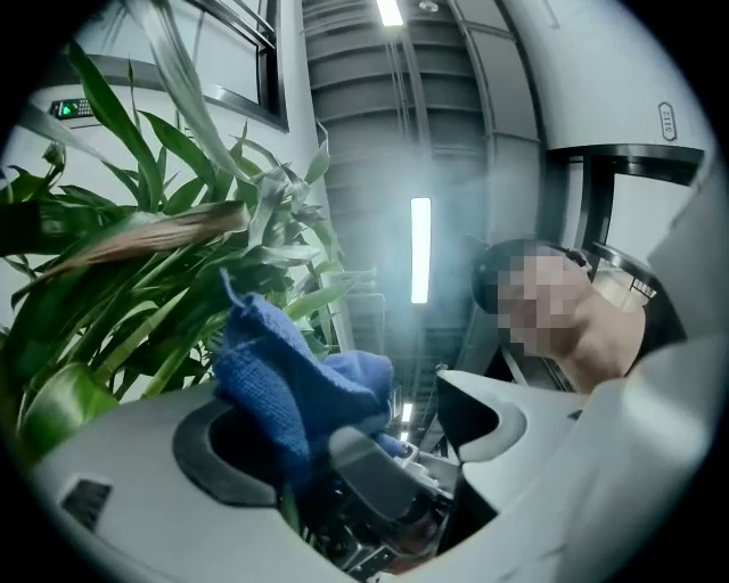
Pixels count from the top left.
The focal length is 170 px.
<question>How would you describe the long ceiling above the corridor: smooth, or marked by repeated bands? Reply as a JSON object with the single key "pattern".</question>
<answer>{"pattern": "repeated bands"}</answer>
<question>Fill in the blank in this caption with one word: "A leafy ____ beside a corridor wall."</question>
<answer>Plant</answer>
<question>What's the z-distance of the spot at pixel [375, 157] from the camera? Tell me briefly.</question>
<answer>Roughly 1.84 m from the viewpoint.</answer>
<question>distance from camera to the spot at pixel [396, 385]? Answer in a sentence.</question>
<answer>I'd say 4.12 m.</answer>
<question>I want to know how far the spot at pixel [337, 169] is from the camera. Tell me briefly.</question>
<answer>About 1.97 m.</answer>
<question>Give me the range from the camera to the bright strip light located at [422, 248]. Tell me briefly.</question>
<answer>2.10 m or so.</answer>
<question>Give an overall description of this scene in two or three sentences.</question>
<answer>A wide round view looks up along an indoor corridor with a grey ceiling and glowing lights. A leafy green plant fills the left side, and a person with a blurred-out face leans in from the right. In the foreground, a pale gripper holds a crumpled blue cloth.</answer>
